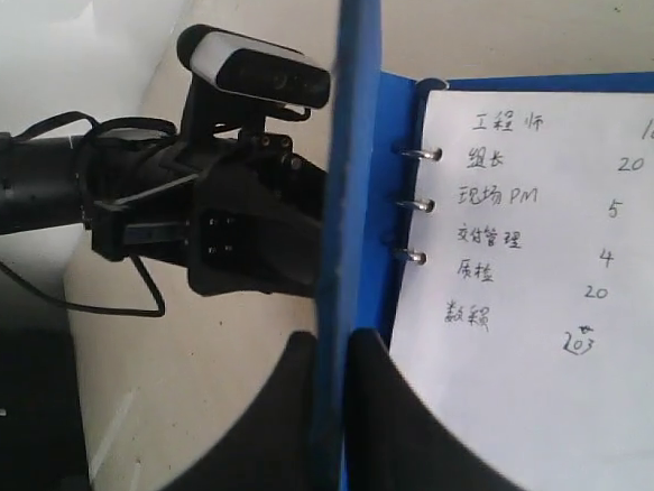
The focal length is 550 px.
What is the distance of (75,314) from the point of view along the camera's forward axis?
0.79 metres

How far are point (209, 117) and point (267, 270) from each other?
94 millimetres

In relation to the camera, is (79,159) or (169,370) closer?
(79,159)

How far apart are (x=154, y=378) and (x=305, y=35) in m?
0.35

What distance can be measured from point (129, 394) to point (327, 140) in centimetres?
33.8

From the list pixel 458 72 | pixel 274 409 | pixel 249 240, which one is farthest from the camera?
pixel 458 72

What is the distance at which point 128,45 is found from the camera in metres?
0.79

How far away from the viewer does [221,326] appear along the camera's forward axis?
0.46 m

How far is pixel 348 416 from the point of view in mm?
93

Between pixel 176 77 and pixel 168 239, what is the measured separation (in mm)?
536

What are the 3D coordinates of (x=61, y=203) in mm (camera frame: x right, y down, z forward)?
(-140, -22, 294)

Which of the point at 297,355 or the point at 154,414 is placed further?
the point at 154,414

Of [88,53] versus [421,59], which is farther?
[88,53]

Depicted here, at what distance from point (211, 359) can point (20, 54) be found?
0.54 m

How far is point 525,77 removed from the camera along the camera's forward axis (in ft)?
0.74

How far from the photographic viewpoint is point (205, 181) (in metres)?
0.24

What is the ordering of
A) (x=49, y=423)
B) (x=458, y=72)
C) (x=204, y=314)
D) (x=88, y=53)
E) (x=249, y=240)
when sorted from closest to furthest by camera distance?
(x=249, y=240) → (x=458, y=72) → (x=204, y=314) → (x=49, y=423) → (x=88, y=53)

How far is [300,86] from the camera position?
11.24 inches

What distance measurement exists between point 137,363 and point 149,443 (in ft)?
0.32

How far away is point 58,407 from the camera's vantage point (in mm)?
650

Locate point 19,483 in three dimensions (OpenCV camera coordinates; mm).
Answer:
(-299, 231, 557)

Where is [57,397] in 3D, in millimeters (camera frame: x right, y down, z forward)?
(-312, 176, 661)

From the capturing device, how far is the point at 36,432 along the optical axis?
2.004ft
